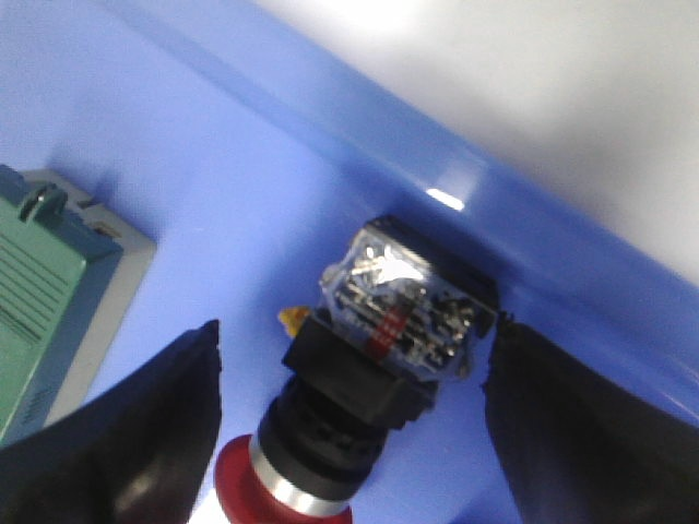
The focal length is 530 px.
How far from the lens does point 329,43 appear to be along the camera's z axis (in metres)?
0.142

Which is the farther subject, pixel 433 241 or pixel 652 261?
pixel 433 241

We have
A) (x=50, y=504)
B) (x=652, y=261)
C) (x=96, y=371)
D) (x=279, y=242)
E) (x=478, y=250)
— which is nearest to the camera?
(x=50, y=504)

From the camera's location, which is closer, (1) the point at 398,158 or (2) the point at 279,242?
(1) the point at 398,158

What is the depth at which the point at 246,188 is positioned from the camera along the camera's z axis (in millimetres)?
151

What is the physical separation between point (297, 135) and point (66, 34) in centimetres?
8.0

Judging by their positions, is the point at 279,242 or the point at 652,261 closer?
the point at 652,261

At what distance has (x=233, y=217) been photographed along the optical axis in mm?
153

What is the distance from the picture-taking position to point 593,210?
0.430ft

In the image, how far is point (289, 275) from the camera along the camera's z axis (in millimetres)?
151

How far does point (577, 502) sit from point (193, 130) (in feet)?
0.418

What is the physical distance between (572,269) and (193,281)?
0.106m

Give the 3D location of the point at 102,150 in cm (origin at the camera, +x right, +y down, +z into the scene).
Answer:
(-7.5, -2.6, 16.2)

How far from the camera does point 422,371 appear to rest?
115 mm

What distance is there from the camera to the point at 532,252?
10.5cm

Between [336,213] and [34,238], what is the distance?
3.03 inches

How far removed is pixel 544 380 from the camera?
0.091 m

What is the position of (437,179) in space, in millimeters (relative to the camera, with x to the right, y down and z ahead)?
(17, -12, 108)

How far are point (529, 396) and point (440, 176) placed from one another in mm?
44

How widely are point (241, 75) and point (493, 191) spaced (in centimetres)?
6.0

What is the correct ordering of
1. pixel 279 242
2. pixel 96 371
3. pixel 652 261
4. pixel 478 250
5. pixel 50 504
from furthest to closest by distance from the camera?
1. pixel 96 371
2. pixel 279 242
3. pixel 478 250
4. pixel 652 261
5. pixel 50 504

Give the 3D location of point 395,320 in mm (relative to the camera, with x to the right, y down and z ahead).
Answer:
(10, 18, 114)

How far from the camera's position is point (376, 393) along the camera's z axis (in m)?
0.116
